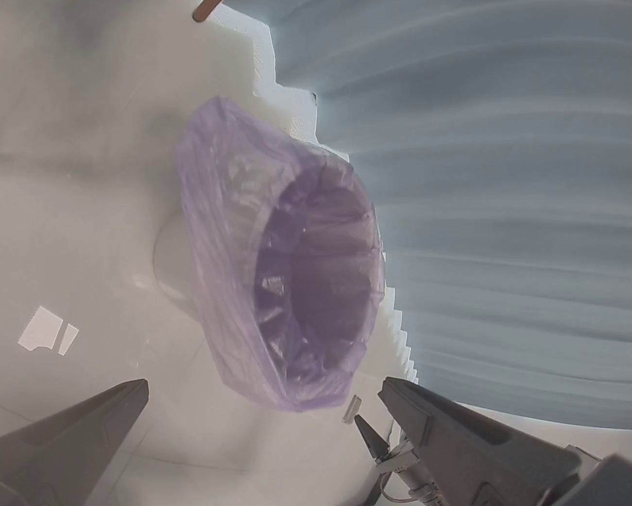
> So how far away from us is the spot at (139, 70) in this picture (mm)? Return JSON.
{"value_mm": 266}
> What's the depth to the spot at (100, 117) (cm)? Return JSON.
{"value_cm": 23.3}
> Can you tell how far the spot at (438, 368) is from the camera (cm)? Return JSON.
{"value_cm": 141.7}
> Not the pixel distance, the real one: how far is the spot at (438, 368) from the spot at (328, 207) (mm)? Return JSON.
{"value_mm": 1533}
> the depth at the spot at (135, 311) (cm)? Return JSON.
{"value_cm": 29.5}
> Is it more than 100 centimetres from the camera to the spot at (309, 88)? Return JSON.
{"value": false}
